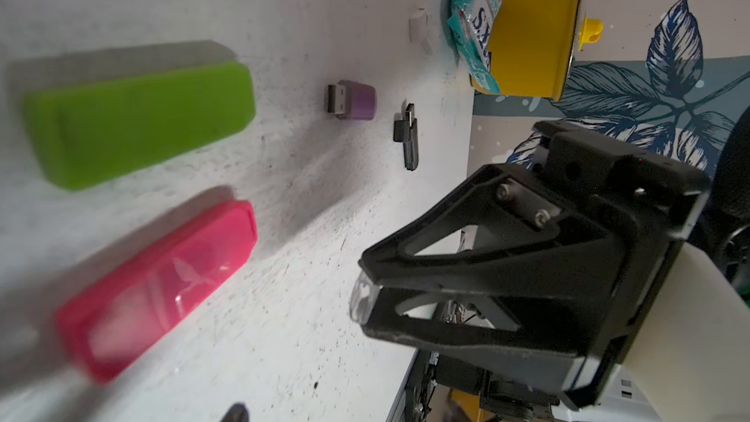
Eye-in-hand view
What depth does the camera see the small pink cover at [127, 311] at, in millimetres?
85
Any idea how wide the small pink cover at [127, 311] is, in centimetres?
1.9
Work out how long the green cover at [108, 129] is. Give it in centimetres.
5.5
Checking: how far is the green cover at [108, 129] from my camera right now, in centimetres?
7.5
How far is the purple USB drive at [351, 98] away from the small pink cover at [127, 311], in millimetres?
128
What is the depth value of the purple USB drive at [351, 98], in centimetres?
17.9
